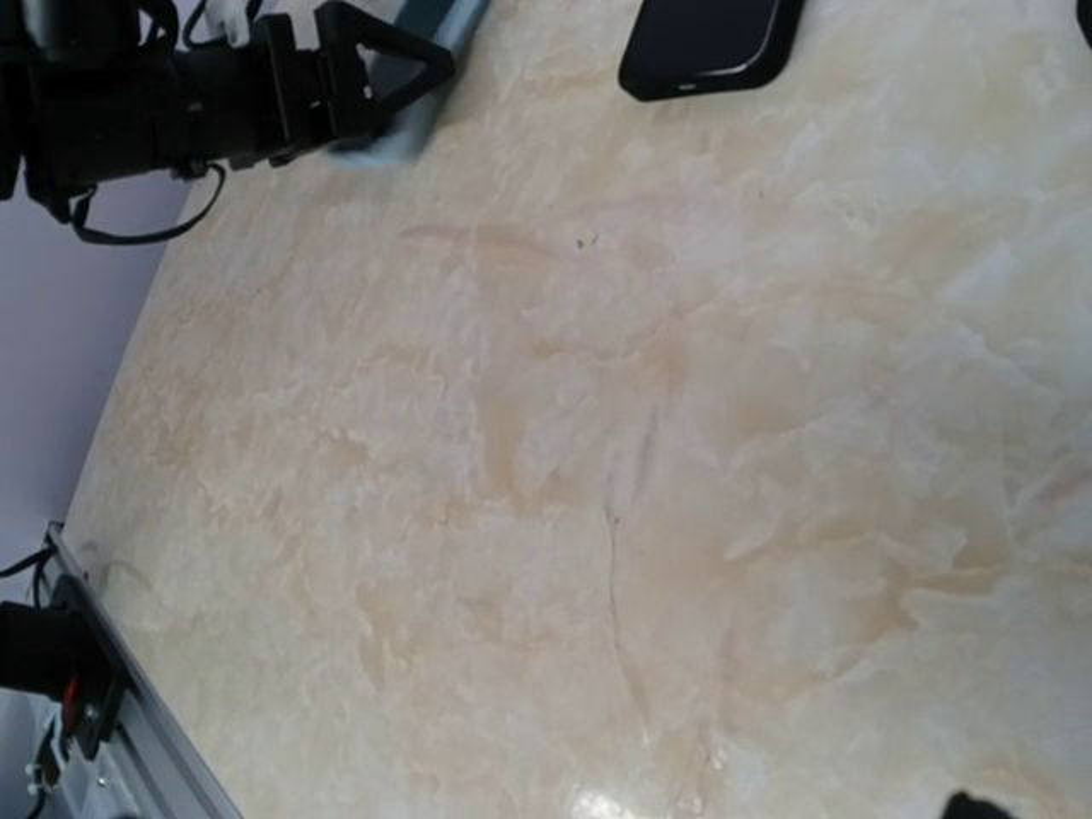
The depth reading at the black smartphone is 317 mm.
